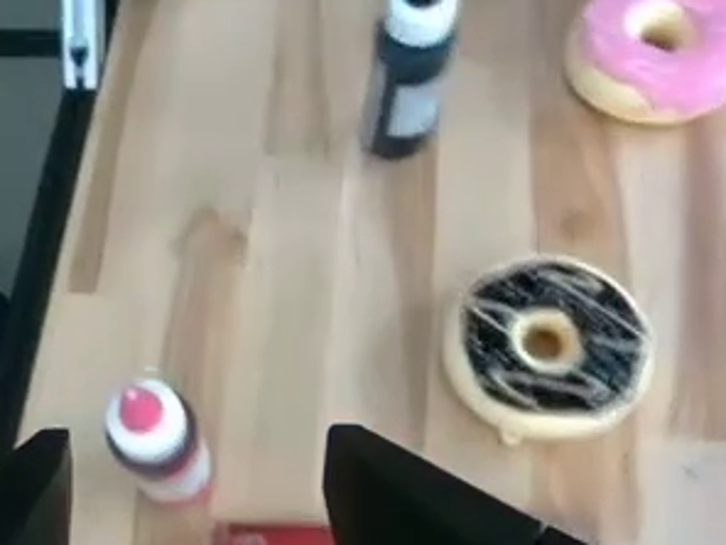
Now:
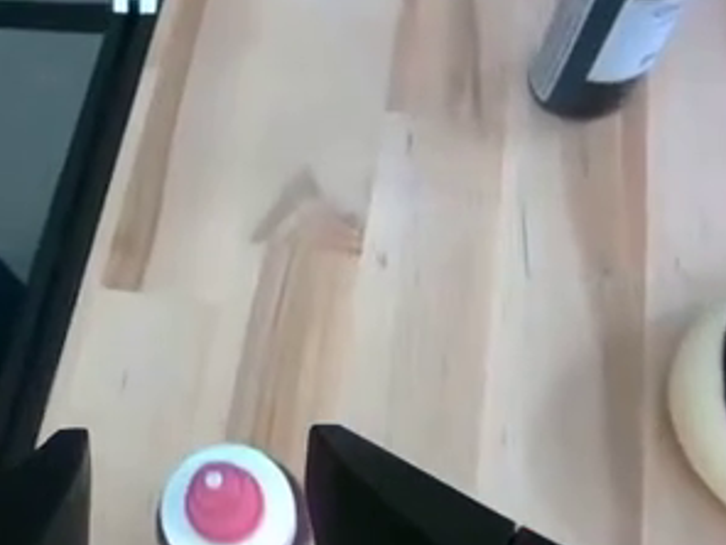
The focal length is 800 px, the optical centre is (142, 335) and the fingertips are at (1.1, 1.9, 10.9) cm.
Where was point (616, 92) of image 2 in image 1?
[415, 141]
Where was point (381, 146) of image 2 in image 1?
[258, 183]
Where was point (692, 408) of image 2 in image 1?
[450, 351]
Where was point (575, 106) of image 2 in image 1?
[388, 151]
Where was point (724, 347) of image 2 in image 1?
[463, 310]
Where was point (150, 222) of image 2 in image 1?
[99, 245]
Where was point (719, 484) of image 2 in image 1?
[467, 399]
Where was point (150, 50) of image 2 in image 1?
[94, 117]
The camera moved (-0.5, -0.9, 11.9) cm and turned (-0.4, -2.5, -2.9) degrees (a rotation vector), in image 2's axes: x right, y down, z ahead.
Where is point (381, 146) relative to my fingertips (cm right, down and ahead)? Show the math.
Same point in image 1: (258, 183)
Lens distortion: small
With the camera's turn undone = (258, 183) rotated by (0.4, 2.5, 2.9) degrees = (302, 183)
Parallax in x = 302 - 381 = -79 px
Pixels from centre = 302 - 142 = 160 px
Depth = (focal length * move right - pixels from centre * move ahead) / parallax = (800 * (-0.5) - 160 * 11.9) / (-79) = (-400 - 1904) / (-79) = -2304 / (-79) = 29.2 cm
Right of the camera = (x - centre x) * depth / focal length = (381 - 142) * 29.2 / 800 = 8.7 cm
Down from the camera = (y - centre y) * depth / focal length = (146 - 335) * 29.2 / 800 = -6.9 cm
Offset = (right, down, depth) - fingertips = (8.7, -6.9, 29.2) - (1.1, 1.9, 10.9) = (7.6, -8.8, 18.3) cm
Between the fingers? no
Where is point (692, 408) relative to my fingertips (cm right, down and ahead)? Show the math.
Same point in image 1: (450, 351)
Lens distortion: small
With the camera's turn undone = (450, 351) rotated by (0.4, 2.5, 2.9) degrees = (490, 362)
Parallax in x = 490 - 692 = -202 px
Pixels from centre = 490 - 142 = 348 px
Depth = (focal length * move right - pixels from centre * move ahead) / parallax = (800 * (-0.5) - 348 * 11.9) / (-202) = (-400 - 4141.2) / (-202) = -4541.2 / (-202) = 22.5 cm
Right of the camera ~ 15.7 cm
Down from the camera ~ 2.1 cm
Offset = (right, down, depth) - fingertips = (15.7, 2.1, 22.5) - (1.1, 1.9, 10.9) = (14.6, 0.2, 11.6) cm
Between the fingers? no
